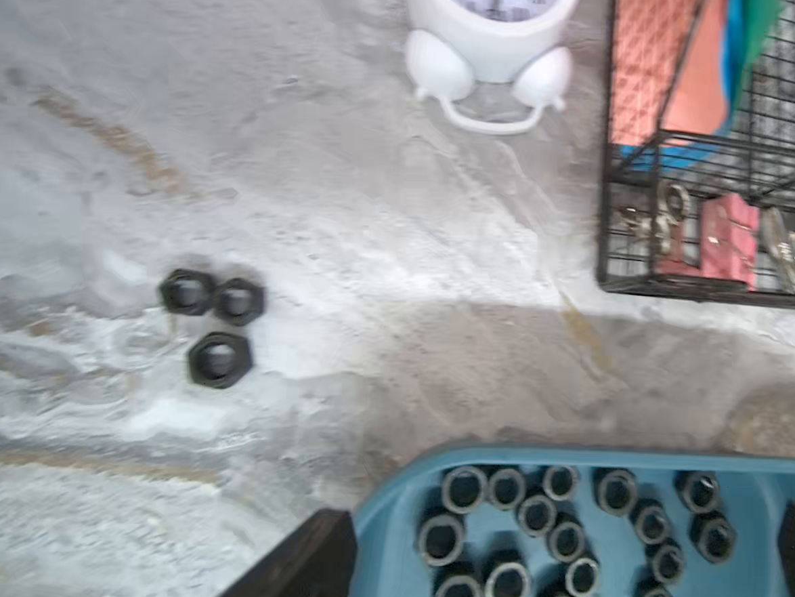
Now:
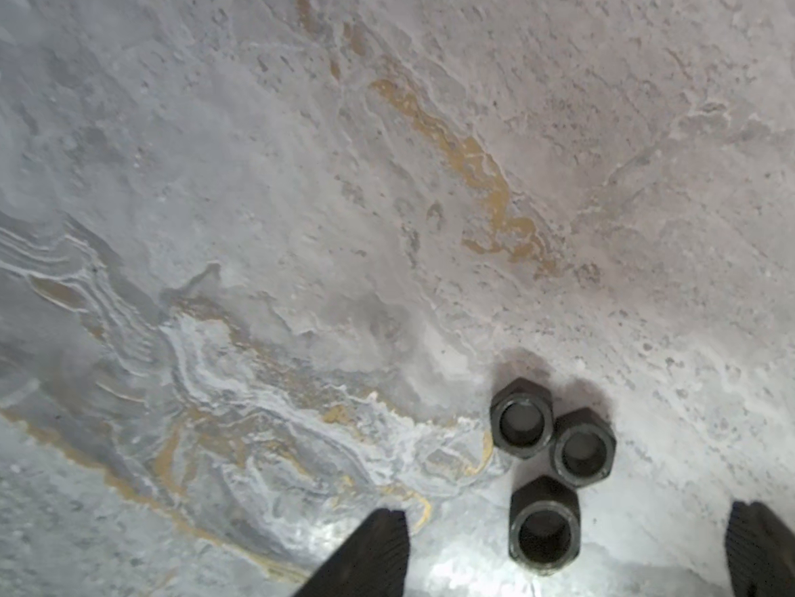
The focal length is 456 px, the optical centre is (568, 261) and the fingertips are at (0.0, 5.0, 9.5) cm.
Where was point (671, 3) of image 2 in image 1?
[248, 25]
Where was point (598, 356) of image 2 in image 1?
[245, 246]
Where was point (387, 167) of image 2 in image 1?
[55, 153]
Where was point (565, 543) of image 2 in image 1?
[236, 366]
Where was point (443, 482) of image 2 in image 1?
[141, 357]
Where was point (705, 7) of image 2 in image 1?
[272, 25]
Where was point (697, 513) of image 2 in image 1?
[343, 332]
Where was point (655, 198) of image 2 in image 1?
[264, 139]
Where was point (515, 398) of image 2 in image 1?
[177, 283]
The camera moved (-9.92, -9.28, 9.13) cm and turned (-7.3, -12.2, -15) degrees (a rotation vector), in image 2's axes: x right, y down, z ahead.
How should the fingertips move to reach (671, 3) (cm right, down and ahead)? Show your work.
Match in image 1: (248, 25)
Lens distortion: small
Corrected for the turn = (248, 25) rotated by (7.3, 12.2, 15) degrees = (429, -87)
Disparity in x = 429 - 671 = -242 px
Pixels from centre = 429 - 568 = -139 px
Depth = (focal length * move right - pixels from centre * move ahead) / disparity = (456 * (-9.92) - (-139) * 9.13) / (-242) = (-4523.52 - (-1269.07)) / (-242) = -3254.45 / (-242) = 13.4 cm
Right of the camera ≈ 3.1 cm
Down from the camera ≈ -7.1 cm
From the fingertips = (right, down, depth) - fingertips = (3.1, -7.1, 13.4) - (0.0, 5.0, 9.5) = (3.1, -12.1, 3.9) cm
Is that point where the fingertips would close? no
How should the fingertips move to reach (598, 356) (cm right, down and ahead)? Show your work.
Match in image 1: (245, 246)
Lens distortion: small
Corrected for the turn = (245, 246) rotated by (7.3, 12.2, 15) degrees = (387, 129)
Disparity in y = 129 - 356 = -227 px
Pixels from centre = 129 - 261 = -132 px
Depth = (focal length * move down - pixels from centre * move ahead) / disparity = (456 * (-9.28) - (-132) * 9.13) / (-227) = (-4231.68 - (-1205.16)) / (-227) = -3026.52 / (-227) = 13.3 cm
Right of the camera ≈ 0.9 cm
Down from the camera ≈ 2.6 cm
From the fingertips = (right, down, depth) - fingertips = (0.9, 2.6, 13.3) - (0.0, 5.0, 9.5) = (0.9, -2.4, 3.8) cm
Is that point where the fingertips would close? no
